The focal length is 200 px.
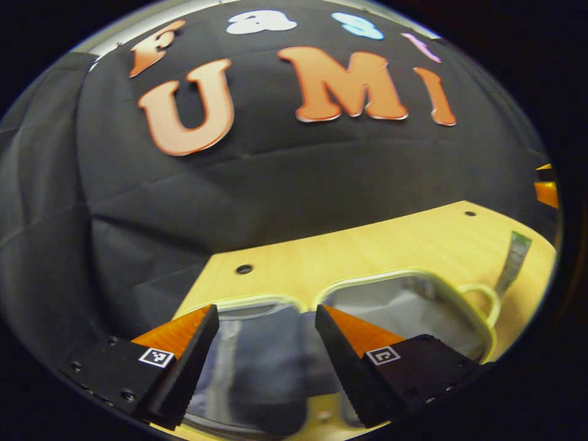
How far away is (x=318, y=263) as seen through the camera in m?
0.526

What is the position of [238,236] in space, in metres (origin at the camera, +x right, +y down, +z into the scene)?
(-0.187, 0.061, 0.644)

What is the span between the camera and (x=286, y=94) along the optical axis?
45.0cm

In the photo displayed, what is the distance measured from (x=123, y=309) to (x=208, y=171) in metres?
0.701

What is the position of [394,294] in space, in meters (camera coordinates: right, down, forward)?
(0.197, 0.154, 0.314)

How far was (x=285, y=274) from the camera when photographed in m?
0.501

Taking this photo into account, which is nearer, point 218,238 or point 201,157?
point 201,157

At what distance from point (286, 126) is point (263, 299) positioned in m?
0.493

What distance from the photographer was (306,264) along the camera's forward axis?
532 millimetres

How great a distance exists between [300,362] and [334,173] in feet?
1.787

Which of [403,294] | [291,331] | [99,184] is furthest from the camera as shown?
[99,184]

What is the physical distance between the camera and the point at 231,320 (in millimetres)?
297

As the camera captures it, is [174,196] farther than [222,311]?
Yes

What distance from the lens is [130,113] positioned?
15.22 inches

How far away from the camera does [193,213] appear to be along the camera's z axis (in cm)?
58.1

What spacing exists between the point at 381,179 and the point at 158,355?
698mm

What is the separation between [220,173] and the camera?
53.9 centimetres

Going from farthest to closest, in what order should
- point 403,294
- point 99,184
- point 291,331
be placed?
point 99,184 > point 403,294 > point 291,331

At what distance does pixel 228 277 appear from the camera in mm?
525

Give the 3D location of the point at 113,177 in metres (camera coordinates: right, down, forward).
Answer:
(-0.624, -0.183, 0.455)

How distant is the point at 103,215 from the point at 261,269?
2.134ft

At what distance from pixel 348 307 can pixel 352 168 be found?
45.1 cm

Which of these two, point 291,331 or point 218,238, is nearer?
point 291,331
